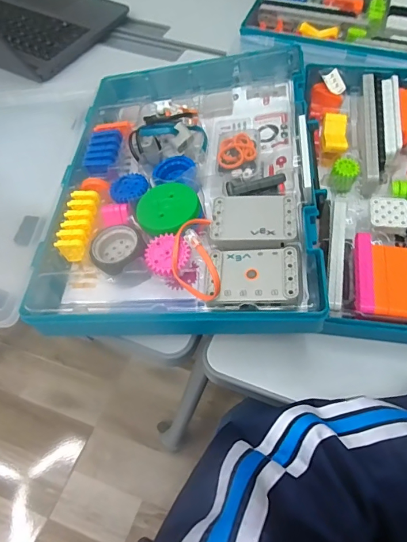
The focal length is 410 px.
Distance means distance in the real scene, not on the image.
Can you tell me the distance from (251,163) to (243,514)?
0.323m

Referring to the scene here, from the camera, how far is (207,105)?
50.4cm

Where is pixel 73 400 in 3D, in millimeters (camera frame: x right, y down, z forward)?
(-311, 315, 978)

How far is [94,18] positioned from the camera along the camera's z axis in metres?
0.695

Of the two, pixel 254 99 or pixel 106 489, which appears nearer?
pixel 254 99

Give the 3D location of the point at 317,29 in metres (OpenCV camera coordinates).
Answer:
(0.176, -0.370, 0.631)

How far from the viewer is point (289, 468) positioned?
256 millimetres

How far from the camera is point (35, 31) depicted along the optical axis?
686mm

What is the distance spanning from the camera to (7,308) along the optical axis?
0.372 m

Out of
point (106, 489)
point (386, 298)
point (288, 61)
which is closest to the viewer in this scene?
point (386, 298)

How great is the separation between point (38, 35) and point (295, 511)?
0.758 metres

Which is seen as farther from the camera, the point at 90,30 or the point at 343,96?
the point at 90,30

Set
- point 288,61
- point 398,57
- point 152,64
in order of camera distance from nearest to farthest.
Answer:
point 288,61 < point 398,57 < point 152,64

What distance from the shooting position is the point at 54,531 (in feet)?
2.661

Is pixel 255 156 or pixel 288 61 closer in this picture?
pixel 255 156

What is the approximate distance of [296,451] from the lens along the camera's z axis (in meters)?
0.259

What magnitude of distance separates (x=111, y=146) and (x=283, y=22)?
367 mm

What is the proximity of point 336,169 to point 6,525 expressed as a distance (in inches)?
36.99

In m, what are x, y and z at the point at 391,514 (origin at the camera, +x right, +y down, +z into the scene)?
(0.119, 0.154, 0.245)

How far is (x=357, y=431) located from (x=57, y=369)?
897 mm

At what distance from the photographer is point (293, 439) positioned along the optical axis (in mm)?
264

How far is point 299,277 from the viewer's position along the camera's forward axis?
321 millimetres

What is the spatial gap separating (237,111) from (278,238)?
0.233 m
